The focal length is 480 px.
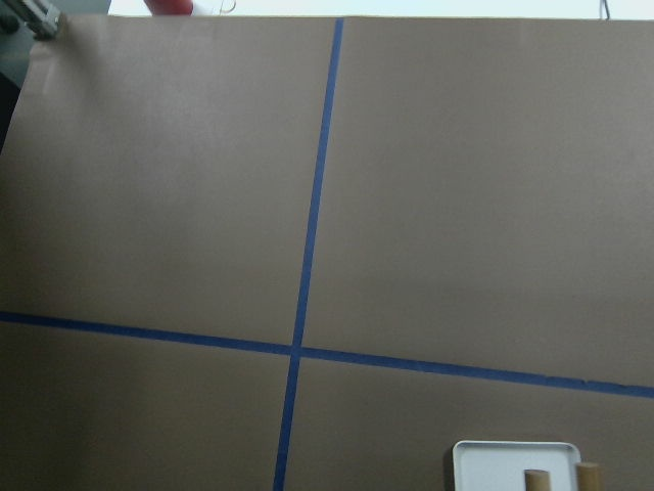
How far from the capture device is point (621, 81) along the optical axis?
1.651 ft

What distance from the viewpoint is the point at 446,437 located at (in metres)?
0.42

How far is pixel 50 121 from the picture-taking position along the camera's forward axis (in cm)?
57.5

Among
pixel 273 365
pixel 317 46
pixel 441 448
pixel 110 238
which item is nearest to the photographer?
pixel 441 448

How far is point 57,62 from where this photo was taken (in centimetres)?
60.0

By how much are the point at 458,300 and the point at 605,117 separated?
0.823ft

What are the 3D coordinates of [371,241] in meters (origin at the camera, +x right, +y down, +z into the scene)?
(0.045, -0.006, 0.485)

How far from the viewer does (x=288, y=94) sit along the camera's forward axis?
1.793 ft

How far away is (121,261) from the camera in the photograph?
0.51 m

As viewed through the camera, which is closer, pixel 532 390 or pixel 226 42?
pixel 532 390

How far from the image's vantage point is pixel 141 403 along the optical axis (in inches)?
18.27

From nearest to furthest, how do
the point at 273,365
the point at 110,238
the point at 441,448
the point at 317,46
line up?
the point at 441,448 → the point at 273,365 → the point at 110,238 → the point at 317,46

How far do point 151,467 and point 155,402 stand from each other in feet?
0.19

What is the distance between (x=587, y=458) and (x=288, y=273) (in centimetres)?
31.5

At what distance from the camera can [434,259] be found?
0.47m

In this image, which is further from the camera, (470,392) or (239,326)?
(239,326)

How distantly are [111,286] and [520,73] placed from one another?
1.633ft

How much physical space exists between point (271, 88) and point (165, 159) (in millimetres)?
147

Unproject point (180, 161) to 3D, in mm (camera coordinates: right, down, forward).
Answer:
(-166, -99, 538)

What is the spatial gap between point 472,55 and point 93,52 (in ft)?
1.52

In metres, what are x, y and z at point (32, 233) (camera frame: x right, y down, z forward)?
(-0.332, -0.016, 0.533)

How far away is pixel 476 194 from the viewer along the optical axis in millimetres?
486
